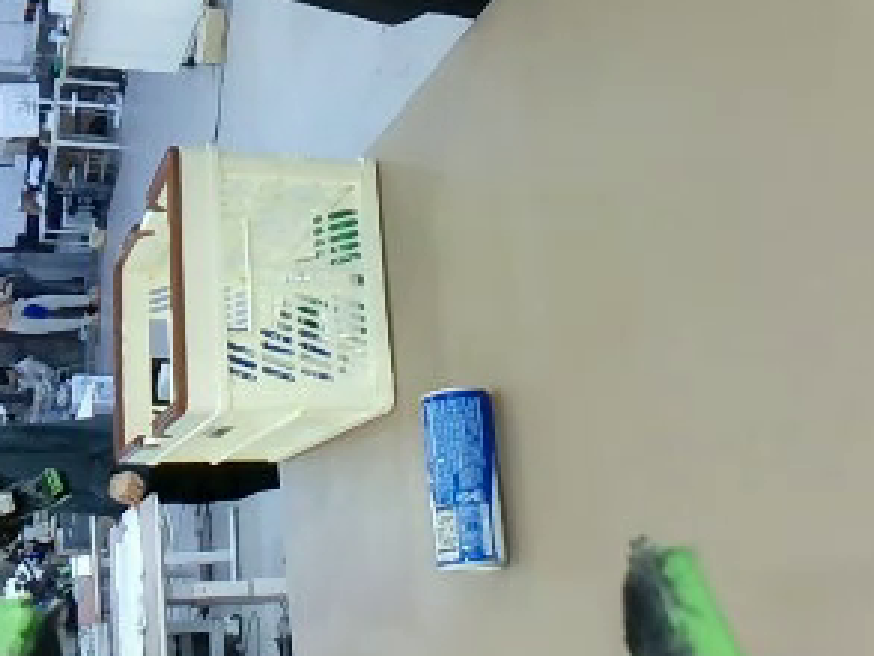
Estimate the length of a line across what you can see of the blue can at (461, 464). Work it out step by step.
Real span ≈ 12.9 cm
Edge pixels: (455, 388), (471, 566)
Span in pixels = √((471 − 455)² + (566 − 388)²) = 179 px
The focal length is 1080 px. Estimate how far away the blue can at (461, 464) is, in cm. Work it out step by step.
Distance = focal length × real span ÷ span in pixels = 1080 × 12.9 ÷ 179 = 77.8 cm
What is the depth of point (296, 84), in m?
3.796
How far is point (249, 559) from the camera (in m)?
4.075
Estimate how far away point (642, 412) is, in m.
0.623
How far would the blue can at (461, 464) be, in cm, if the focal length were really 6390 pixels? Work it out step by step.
Distance = focal length × real span ÷ span in pixels = 6390 × 12.9 ÷ 179 = 460.5 cm
